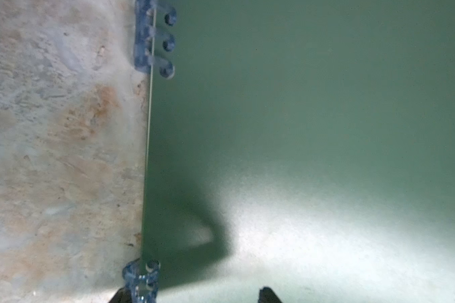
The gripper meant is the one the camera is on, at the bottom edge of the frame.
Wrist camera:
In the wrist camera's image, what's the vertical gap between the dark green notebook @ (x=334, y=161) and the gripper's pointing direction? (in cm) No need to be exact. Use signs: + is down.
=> -4
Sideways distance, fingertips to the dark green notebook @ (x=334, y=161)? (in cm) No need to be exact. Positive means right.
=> +7
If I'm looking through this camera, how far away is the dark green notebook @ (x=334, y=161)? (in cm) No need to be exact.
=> 11
